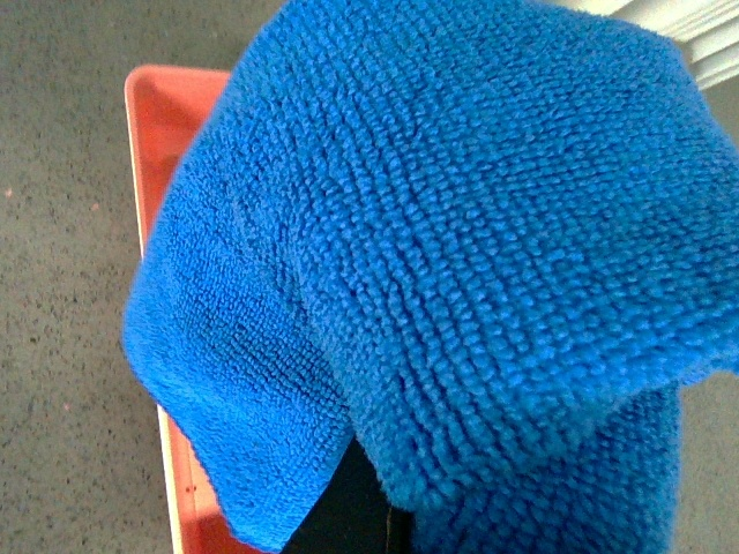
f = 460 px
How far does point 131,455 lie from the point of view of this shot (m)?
Point 131,455 sits about 0.30 m away.

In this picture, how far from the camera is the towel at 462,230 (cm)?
The depth is 6 cm.

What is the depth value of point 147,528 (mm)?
The depth is 302 mm.

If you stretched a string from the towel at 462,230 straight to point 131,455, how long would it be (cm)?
That's roughly 32 cm.

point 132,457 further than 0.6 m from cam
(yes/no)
no

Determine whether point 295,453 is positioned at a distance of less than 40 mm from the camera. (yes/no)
no

